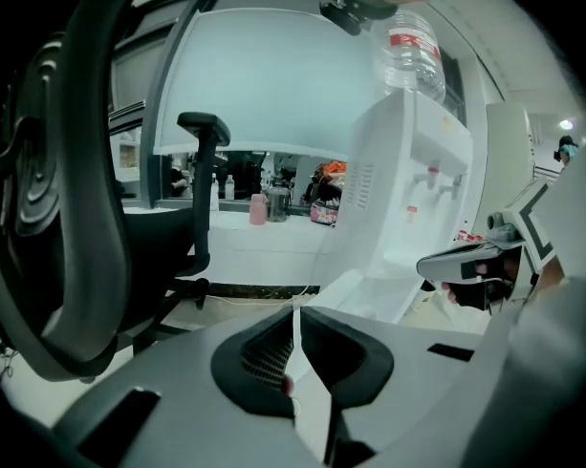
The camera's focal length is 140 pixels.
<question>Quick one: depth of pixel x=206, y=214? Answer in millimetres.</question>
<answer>293 millimeters.</answer>
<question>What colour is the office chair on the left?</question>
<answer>Black</answer>
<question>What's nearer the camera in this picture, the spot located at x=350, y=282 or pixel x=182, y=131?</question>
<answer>The spot located at x=350, y=282.</answer>
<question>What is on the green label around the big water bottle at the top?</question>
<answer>The label is red and white, not green.</answer>
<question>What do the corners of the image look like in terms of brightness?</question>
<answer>The corners are dark, as in a fisheye view with heavy vignetting.</answer>
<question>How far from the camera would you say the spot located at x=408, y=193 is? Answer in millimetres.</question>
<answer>272 millimeters.</answer>
